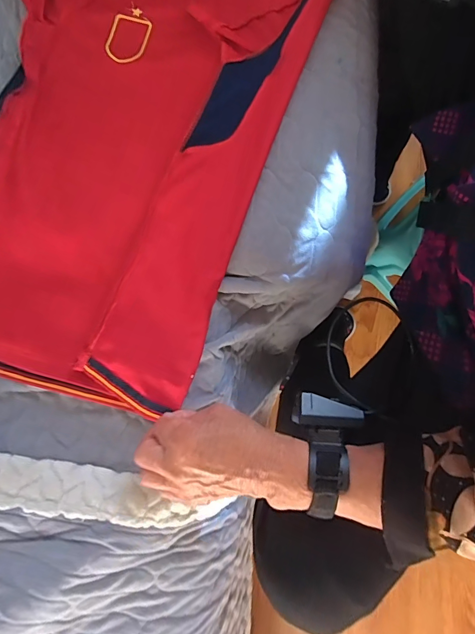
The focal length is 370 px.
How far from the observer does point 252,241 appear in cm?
43.8

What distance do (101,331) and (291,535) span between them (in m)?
0.275

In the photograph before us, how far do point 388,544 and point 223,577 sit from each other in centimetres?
25.7

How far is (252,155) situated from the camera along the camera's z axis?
41.9cm

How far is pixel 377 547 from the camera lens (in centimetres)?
36.8

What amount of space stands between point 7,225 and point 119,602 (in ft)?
1.377

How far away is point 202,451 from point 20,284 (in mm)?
293

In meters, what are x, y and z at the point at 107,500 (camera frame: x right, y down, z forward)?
(-0.124, 0.170, 0.463)

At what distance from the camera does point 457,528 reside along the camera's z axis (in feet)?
1.087

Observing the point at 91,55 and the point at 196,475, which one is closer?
the point at 196,475

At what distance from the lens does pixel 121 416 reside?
18.86 inches

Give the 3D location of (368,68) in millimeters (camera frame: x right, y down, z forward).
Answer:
(178, -343, 418)

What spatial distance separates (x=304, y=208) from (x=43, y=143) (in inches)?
12.79

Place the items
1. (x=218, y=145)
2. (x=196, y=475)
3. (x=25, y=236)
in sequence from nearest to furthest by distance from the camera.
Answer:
1. (x=196, y=475)
2. (x=218, y=145)
3. (x=25, y=236)

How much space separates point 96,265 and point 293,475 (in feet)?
1.009

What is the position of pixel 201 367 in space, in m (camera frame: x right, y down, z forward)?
(-0.037, 0.047, 0.478)

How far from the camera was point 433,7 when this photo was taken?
323 millimetres

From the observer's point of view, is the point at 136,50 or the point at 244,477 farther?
the point at 136,50

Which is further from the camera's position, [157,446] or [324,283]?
[324,283]

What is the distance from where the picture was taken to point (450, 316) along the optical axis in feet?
1.193

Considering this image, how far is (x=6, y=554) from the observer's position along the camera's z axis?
1.593ft

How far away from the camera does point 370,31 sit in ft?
1.359

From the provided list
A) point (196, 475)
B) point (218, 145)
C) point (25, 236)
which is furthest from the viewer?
point (25, 236)
